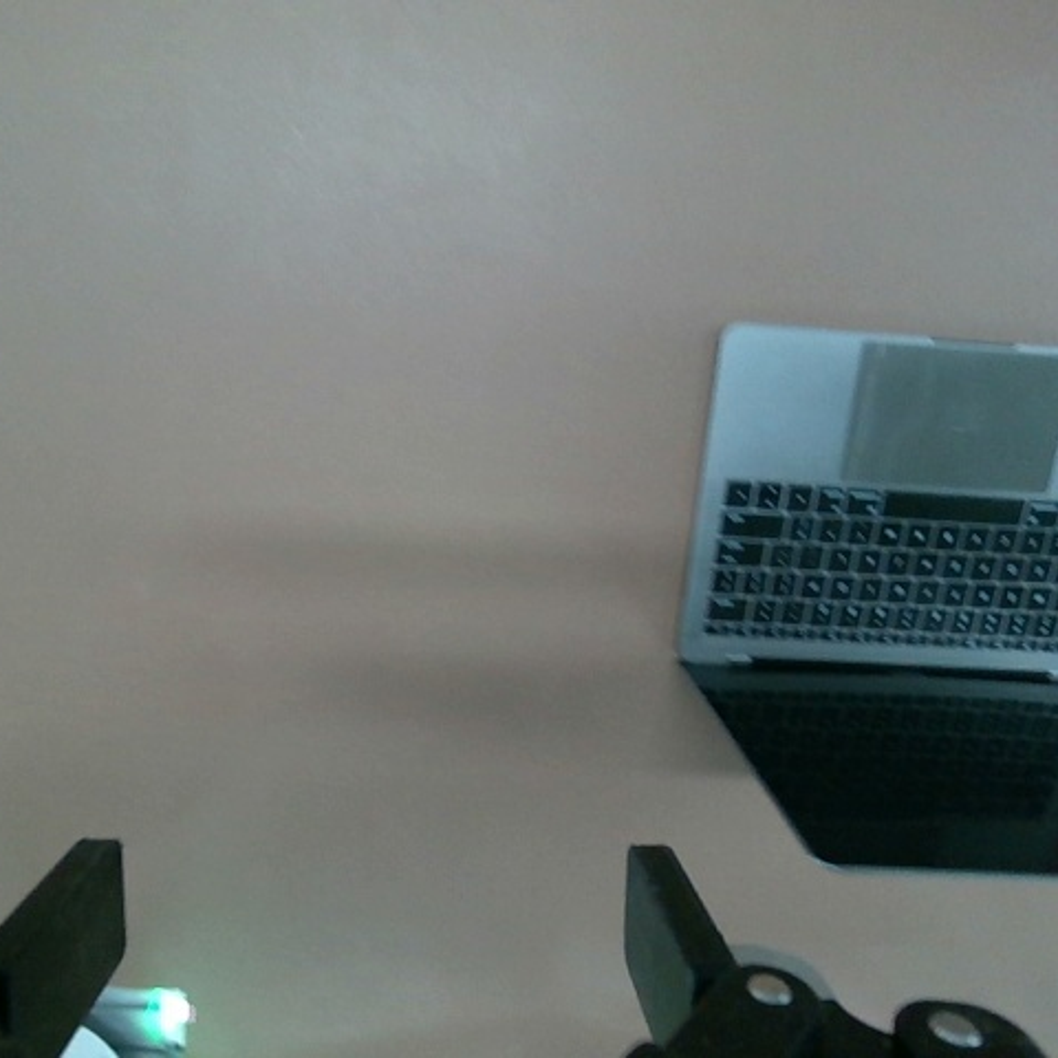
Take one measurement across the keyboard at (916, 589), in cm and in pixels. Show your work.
Actual span ≈ 9.8 cm
Edge pixels: (914, 644), (921, 494)
Apparent span = √((921 − 914)² + (644 − 494)²) = 150 px
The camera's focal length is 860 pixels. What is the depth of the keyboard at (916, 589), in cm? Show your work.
Depth = focal length × actual span ÷ apparent span = 860 × 9.8 ÷ 150 = 56.2 cm
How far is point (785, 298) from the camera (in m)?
0.496
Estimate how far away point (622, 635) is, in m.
0.543
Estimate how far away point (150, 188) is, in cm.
46.7
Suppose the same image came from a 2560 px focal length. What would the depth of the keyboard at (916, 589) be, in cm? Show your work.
Depth = focal length × actual span ÷ apparent span = 2560 × 9.8 ÷ 150 = 167.3 cm
